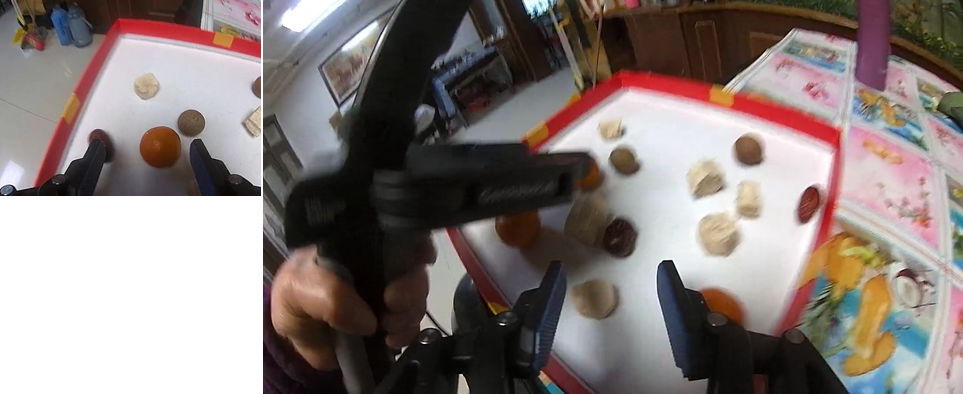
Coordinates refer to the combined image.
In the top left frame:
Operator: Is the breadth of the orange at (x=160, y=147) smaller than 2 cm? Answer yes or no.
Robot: No.
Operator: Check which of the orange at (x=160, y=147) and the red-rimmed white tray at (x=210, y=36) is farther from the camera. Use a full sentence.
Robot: Of the orange at (x=160, y=147) and the red-rimmed white tray at (x=210, y=36), the one farther from the camera is the red-rimmed white tray.
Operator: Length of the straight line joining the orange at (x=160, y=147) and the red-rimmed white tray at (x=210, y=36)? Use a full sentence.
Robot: A string stretched from the orange at (x=160, y=147) to the red-rimmed white tray at (x=210, y=36) would measure 15.4 cm.
